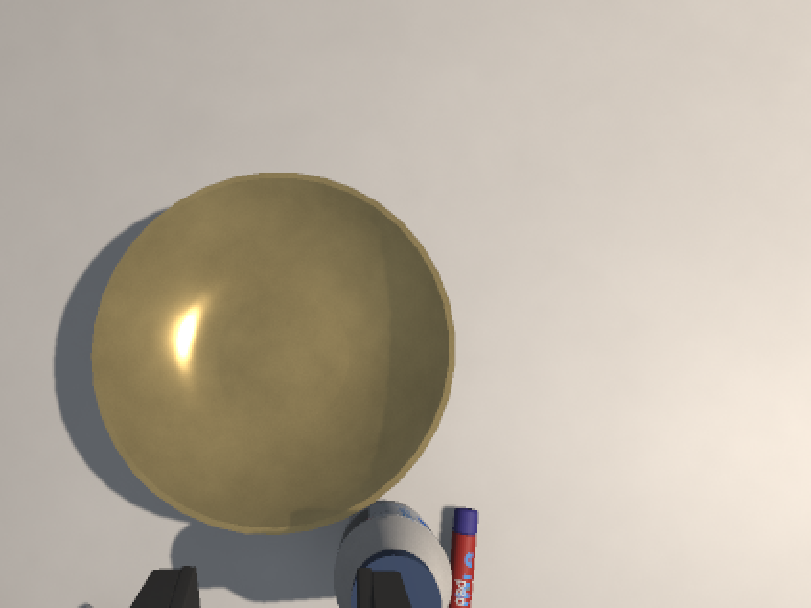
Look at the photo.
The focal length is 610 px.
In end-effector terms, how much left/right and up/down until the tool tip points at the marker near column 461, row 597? It needs 7.0 centimeters right and 15.3 centimeters down.
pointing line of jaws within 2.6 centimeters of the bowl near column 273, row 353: No
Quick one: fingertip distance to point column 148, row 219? Distance is 28.8 centimeters.
